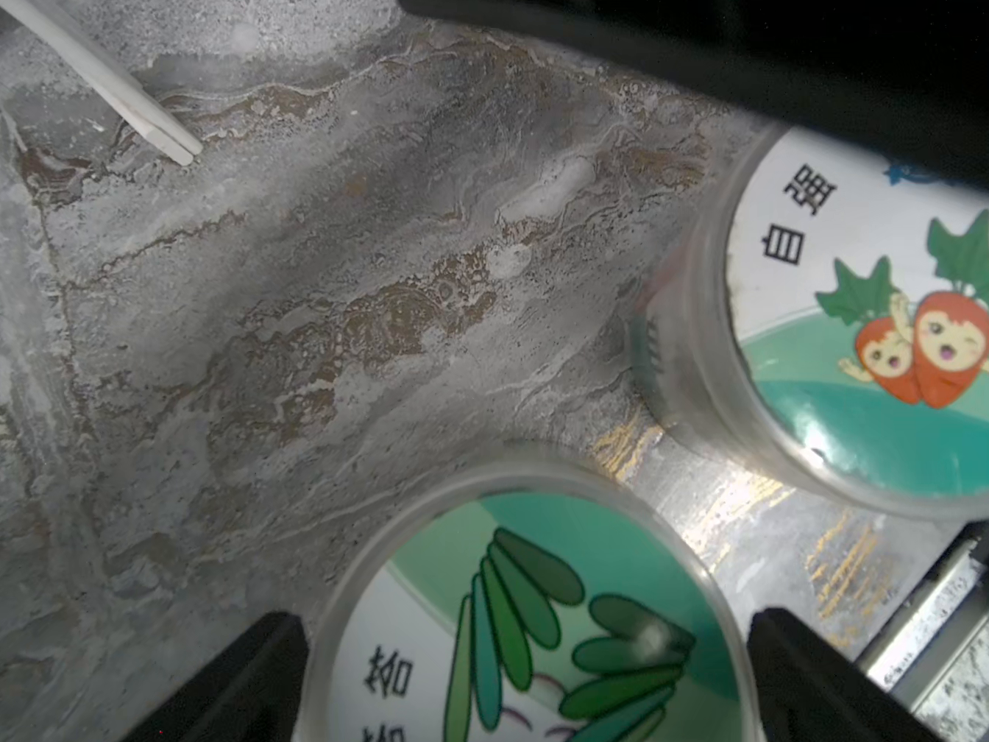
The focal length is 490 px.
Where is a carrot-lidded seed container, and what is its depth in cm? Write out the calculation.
Pixel: (532, 686)
Edge pixels: (316, 638), (742, 638)
Apparent size = 742 - 316 = 426 px
Actual size ≈ 7.4 cm
Distance = focal length × actual size / apparent size = 490 × 7.4 / 426 = 8.5 cm
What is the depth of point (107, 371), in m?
0.183
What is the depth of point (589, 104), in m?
0.187
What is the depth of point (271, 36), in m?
0.193
